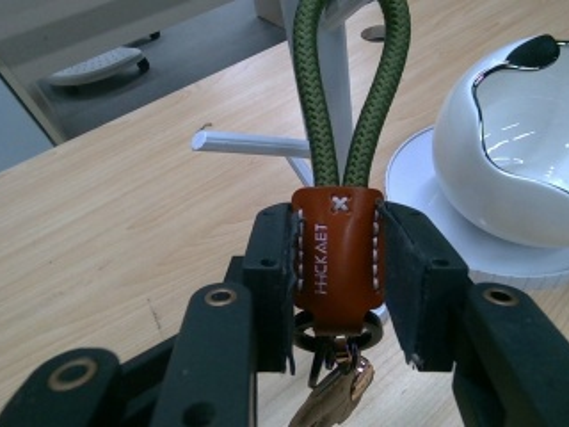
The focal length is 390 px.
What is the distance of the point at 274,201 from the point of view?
1.076ft

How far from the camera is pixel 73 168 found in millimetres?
406

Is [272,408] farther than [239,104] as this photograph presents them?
No

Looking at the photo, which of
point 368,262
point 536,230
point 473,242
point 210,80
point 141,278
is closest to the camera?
point 368,262

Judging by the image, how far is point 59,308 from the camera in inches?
11.49

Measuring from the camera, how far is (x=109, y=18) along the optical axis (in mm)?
1330

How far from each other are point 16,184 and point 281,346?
1.416 ft

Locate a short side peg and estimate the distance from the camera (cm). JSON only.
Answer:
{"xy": [249, 143], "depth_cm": 13.0}

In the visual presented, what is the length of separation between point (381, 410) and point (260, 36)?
6.519 ft

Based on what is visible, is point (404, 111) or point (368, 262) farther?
point (404, 111)

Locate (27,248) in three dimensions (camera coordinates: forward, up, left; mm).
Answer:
(340, -30, 222)

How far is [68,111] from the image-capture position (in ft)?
5.717

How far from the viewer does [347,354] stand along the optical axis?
0.303ft

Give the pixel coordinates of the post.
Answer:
(319, 54)

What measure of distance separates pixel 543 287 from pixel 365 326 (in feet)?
0.696

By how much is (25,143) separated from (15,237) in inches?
47.13

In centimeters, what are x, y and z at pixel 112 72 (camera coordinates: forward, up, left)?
(177.4, 64.2, 77.7)

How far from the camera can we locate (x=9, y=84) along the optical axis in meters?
1.230

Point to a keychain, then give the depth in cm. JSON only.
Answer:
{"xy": [336, 255], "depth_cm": 8.8}

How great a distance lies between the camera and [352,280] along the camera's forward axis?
0.088 metres
